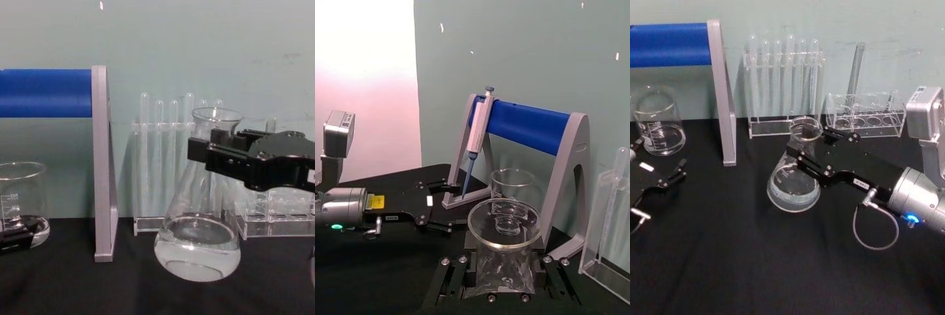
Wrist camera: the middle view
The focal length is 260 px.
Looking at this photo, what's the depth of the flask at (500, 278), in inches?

Looks like 5.6 inches.

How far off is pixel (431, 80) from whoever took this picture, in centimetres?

It's about 95.7 centimetres away.

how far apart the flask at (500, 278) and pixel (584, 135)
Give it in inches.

Best guess: 11.9 inches.

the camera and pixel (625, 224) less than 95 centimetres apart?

yep

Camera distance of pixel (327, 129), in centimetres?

I'd say 28.1 centimetres.

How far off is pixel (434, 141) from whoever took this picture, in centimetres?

It's about 103.8 centimetres away.

